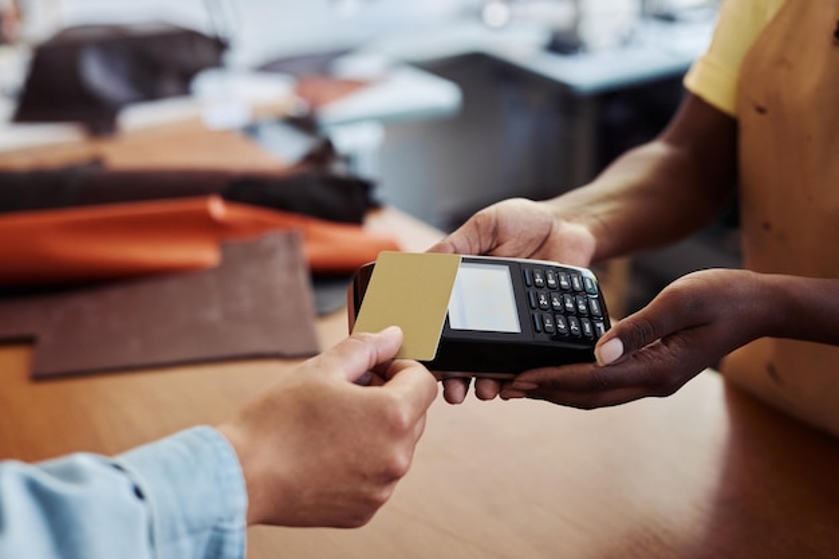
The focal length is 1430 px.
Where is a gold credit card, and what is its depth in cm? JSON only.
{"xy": [410, 299], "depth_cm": 93.3}
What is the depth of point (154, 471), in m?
0.800
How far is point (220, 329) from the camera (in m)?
1.206
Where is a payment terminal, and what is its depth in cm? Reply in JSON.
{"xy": [481, 311], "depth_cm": 94.2}
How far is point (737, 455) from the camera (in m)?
1.013
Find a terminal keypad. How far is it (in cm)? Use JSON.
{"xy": [564, 304], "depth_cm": 96.5}
